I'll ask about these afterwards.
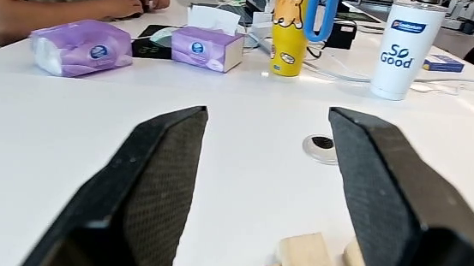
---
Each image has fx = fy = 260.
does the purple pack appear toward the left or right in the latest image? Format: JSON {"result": "left"}
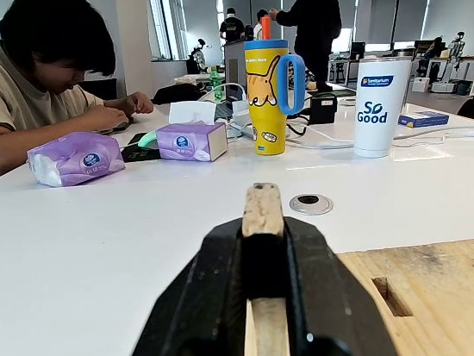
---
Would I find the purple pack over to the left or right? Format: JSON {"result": "left"}
